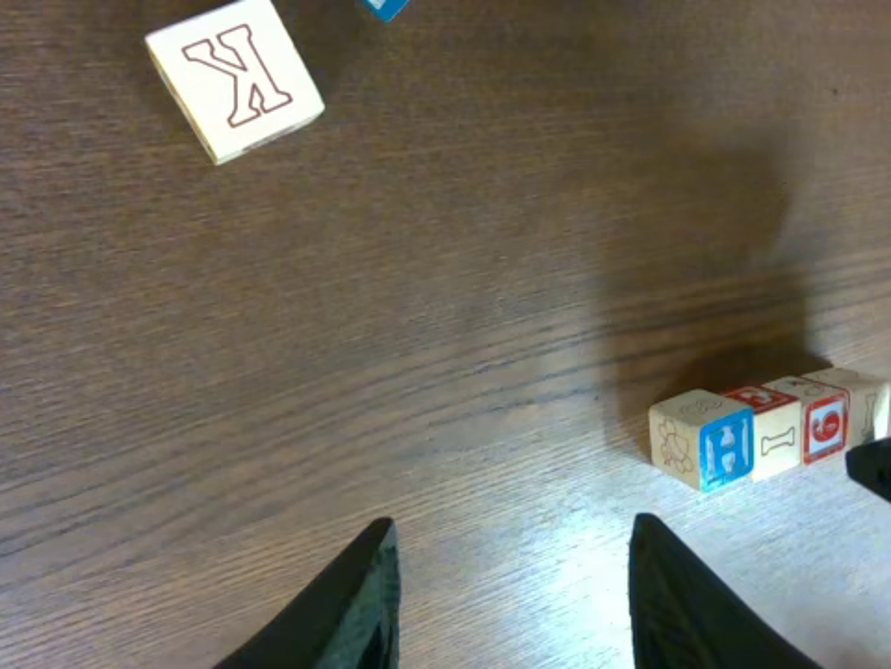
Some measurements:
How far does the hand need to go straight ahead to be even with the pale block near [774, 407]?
It's 148 mm.
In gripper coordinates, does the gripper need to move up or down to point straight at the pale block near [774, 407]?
Move down.
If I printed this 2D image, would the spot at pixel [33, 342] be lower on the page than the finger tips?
No.
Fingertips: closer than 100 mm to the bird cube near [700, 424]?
no
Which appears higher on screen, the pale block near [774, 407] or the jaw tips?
The pale block near [774, 407] is higher in the photo.
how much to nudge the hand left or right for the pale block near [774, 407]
Best guess: 110 mm right.
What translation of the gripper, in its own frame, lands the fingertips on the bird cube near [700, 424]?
Move the gripper 73 mm right, 66 mm down and 130 mm forward.
